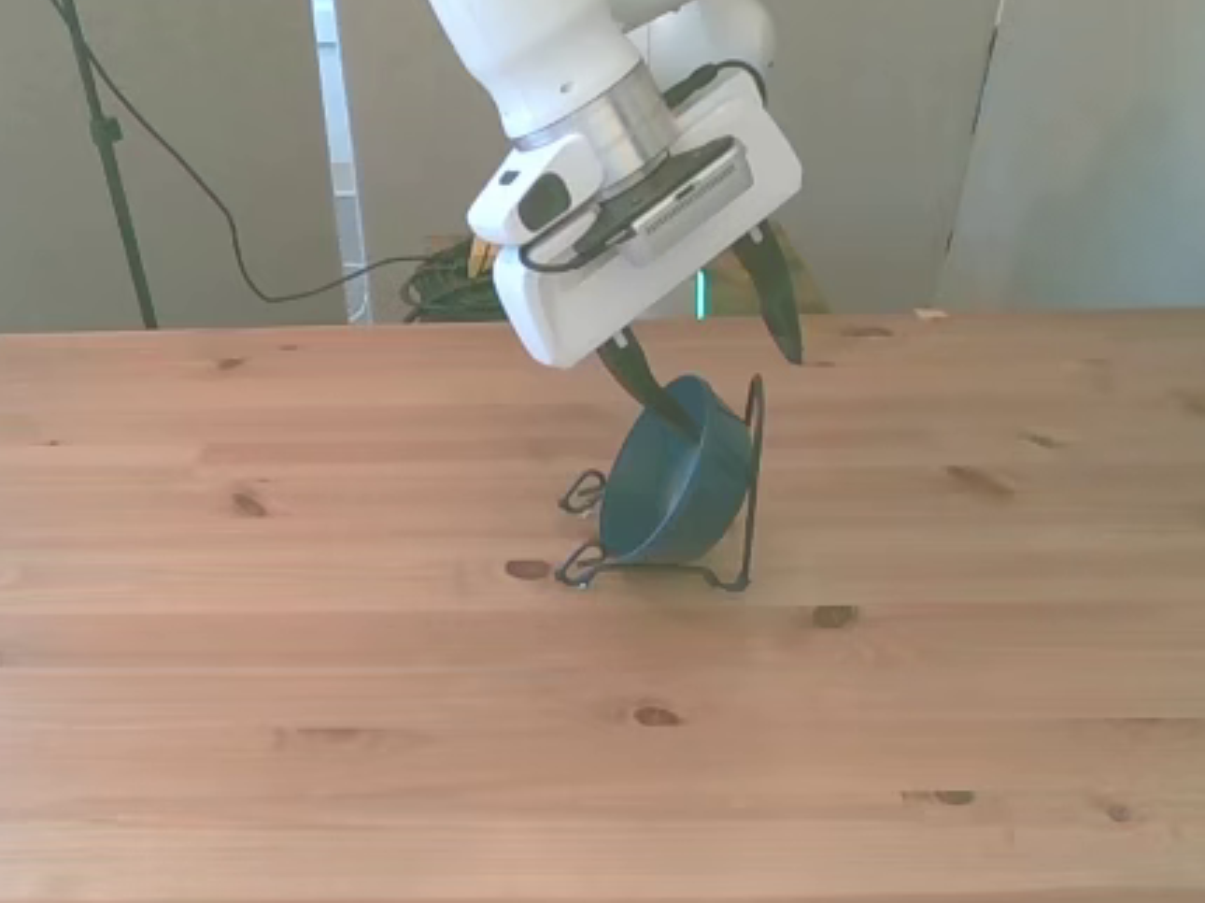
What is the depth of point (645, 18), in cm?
64.4
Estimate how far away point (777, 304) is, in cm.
68.4
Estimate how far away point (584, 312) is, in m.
0.64
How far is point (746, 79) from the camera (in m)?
0.66
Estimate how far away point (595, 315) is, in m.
0.64
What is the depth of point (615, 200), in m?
0.62
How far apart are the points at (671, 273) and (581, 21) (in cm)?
15.5
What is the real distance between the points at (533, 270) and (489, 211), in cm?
4.2
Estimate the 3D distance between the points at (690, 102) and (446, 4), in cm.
16.0
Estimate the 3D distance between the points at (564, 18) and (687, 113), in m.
0.11
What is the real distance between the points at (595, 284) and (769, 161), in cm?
13.1
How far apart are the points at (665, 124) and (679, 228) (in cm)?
6.4
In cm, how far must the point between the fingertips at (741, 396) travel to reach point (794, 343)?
4.7
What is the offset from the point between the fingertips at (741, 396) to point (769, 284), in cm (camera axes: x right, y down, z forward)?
1.2, -6.9, -2.2
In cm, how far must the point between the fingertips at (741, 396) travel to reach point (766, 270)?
8.2
